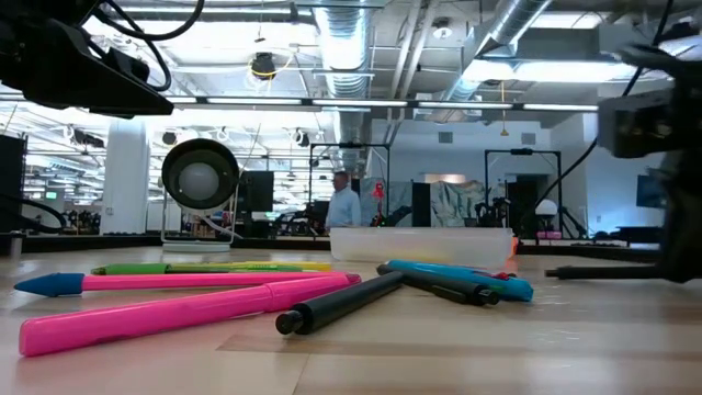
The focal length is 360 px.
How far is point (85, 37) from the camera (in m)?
0.311
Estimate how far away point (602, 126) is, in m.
0.249
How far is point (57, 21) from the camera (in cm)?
24.8
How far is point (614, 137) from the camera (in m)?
0.232
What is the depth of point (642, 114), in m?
0.208
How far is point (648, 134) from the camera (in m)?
0.207
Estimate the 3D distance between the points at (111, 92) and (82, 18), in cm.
9.4
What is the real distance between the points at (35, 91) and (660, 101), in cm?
39.8
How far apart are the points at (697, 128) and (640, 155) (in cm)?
3.1
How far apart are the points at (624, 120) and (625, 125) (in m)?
0.004
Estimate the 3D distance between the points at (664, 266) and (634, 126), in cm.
12.9
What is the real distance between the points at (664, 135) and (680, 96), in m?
0.034
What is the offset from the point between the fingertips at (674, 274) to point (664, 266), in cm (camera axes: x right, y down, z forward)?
-0.5, -0.6, 0.3
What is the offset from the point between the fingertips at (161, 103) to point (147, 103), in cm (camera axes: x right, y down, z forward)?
-0.3, 0.4, -1.4
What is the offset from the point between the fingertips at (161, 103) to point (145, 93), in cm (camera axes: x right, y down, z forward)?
-0.4, -0.3, -1.6
